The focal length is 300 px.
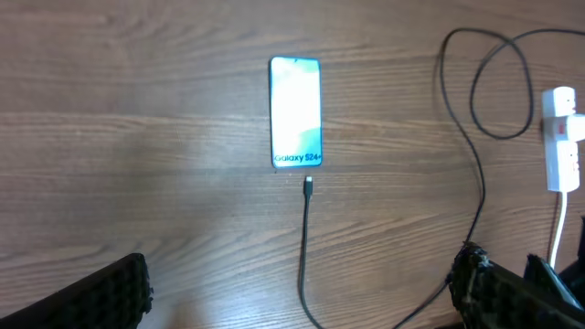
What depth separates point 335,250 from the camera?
0.46 metres

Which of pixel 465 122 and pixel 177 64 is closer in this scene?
pixel 177 64

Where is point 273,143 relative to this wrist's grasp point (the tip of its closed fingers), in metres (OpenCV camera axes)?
(-0.027, -0.065, 0.323)

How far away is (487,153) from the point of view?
550 millimetres

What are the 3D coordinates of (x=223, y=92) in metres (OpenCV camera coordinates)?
(-0.095, -0.099, 0.403)

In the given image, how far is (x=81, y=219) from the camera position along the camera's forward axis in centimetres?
35.6

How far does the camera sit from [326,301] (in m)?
0.46

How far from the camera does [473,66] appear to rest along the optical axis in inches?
21.05

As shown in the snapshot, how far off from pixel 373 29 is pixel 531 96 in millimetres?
371

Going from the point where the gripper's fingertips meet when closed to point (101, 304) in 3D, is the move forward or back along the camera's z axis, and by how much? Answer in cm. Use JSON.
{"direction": "back", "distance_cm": 2.2}

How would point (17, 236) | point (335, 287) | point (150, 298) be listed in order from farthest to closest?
point (335, 287) → point (17, 236) → point (150, 298)

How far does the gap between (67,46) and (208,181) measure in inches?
9.05

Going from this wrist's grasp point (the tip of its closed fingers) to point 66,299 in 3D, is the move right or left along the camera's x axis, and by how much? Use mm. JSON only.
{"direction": "left", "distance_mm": 49}

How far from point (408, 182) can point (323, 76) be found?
22.6 centimetres

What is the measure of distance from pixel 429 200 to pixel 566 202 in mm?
339

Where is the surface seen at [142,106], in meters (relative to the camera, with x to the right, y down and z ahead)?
(-0.191, -0.075, 0.373)

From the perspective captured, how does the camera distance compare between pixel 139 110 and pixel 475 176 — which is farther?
pixel 475 176

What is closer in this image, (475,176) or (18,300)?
(18,300)

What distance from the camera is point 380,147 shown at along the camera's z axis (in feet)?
1.57

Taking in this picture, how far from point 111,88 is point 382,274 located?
0.48 m

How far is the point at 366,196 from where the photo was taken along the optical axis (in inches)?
18.68

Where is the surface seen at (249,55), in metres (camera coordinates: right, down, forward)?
(-0.061, -0.153, 0.412)

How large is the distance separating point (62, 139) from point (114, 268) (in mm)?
354

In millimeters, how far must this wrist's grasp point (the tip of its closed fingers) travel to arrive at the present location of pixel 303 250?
354

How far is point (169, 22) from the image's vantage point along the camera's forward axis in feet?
1.25

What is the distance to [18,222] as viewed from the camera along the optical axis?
33.8cm

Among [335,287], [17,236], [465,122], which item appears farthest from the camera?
[465,122]
